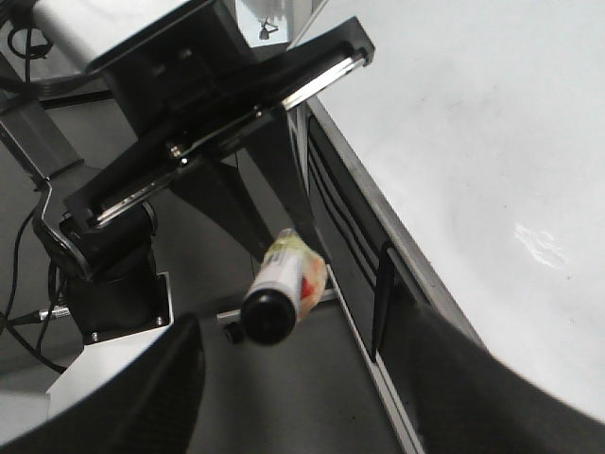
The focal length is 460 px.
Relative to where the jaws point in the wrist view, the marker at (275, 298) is 13 mm up.
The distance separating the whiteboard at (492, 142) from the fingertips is 378 mm.
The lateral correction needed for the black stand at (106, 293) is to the left.
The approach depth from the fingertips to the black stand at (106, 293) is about 319 mm.
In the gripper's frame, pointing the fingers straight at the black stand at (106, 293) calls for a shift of 199 mm left and 168 mm down.
